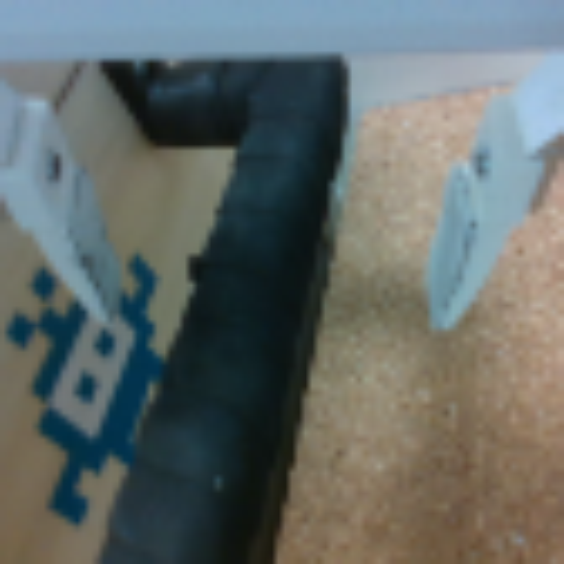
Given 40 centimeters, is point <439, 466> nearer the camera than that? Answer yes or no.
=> Yes
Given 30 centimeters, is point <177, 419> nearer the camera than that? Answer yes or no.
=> Yes
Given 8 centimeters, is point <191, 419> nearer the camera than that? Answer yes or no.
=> No
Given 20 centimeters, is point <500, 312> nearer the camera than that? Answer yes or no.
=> No
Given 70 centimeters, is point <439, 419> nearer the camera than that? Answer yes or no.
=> Yes
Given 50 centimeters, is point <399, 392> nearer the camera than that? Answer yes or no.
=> Yes
